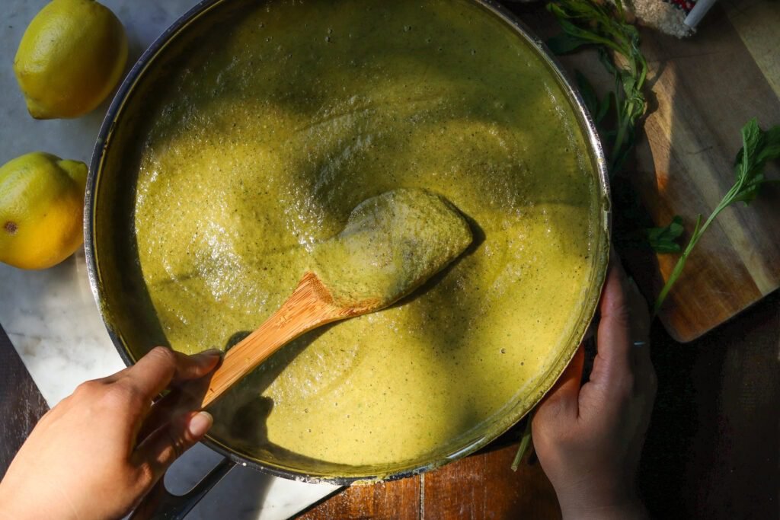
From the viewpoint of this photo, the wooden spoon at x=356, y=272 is 49.7 cm away.
